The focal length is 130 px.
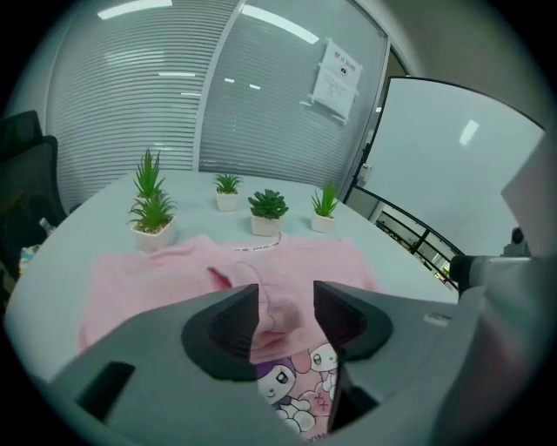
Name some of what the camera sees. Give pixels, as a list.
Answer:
- shirt (147,278)
- bunched pink cuff (280,307)

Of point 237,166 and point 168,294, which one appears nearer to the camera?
point 168,294

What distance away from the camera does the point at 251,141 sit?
2.015 ft

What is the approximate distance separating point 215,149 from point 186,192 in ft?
1.17

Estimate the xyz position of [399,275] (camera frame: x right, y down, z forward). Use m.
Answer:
(0.283, 0.134, 0.240)

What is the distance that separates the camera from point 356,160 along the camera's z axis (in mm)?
937

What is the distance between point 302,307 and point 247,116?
758 mm

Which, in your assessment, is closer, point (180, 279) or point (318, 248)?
point (180, 279)

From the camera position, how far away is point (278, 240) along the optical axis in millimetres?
250

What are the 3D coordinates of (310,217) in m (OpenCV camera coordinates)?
(0.083, -0.009, 0.387)

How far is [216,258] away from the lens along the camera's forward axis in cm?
17.6

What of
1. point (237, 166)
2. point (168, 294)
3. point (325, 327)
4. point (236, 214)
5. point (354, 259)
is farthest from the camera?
point (237, 166)

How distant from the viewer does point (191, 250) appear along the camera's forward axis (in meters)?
0.17

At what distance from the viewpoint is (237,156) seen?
0.62 meters

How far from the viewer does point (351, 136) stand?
2.722ft

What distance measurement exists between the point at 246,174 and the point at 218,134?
0.25m

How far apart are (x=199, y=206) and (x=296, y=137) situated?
667 millimetres

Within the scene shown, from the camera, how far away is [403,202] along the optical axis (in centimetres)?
61.4
